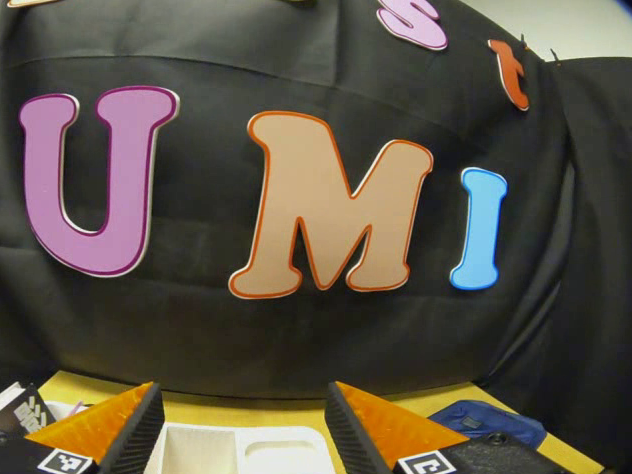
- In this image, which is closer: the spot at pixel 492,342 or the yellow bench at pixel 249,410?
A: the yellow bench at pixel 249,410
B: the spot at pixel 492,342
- A
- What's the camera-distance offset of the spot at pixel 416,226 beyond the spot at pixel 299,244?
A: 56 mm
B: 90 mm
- B
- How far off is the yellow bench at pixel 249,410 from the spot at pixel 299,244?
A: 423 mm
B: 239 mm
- A
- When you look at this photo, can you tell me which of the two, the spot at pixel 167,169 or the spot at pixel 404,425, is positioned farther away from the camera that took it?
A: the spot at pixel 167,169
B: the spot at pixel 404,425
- A
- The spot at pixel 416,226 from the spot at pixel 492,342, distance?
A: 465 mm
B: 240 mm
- A
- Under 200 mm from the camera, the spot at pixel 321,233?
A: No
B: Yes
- A
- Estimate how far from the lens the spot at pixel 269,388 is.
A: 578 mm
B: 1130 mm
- A
